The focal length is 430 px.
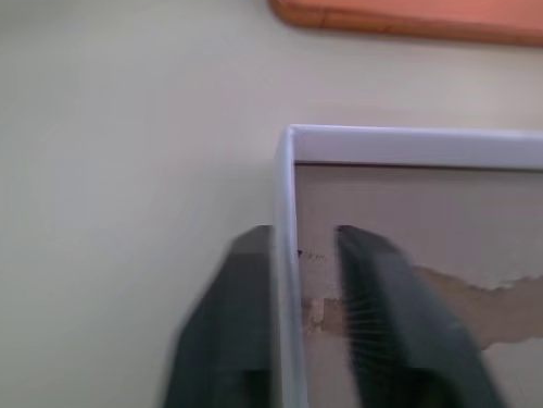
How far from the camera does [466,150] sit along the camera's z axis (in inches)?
4.89

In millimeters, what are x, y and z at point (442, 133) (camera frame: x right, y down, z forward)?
(48, -20, 120)

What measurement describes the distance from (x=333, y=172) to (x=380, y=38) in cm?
7.2

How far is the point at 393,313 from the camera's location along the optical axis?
65mm

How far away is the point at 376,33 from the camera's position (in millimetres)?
161

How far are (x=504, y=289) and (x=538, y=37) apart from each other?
0.11 m

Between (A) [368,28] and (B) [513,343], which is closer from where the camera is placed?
(B) [513,343]

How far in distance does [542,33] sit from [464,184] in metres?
0.09

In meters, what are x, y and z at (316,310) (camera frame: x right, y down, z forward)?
(0.011, 0.026, 0.105)

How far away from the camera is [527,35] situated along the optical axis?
0.17 m

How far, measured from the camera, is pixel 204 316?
6.8 cm

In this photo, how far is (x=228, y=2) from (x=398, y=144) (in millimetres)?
86

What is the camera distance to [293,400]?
8.5cm

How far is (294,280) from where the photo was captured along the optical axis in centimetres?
9.2

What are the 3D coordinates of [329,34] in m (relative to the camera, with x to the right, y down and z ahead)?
(0.021, -0.063, 0.159)

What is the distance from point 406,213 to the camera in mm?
119

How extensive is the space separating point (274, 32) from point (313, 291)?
9.8 cm

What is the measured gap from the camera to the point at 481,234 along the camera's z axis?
4.91 inches

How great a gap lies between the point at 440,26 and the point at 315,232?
0.329 ft
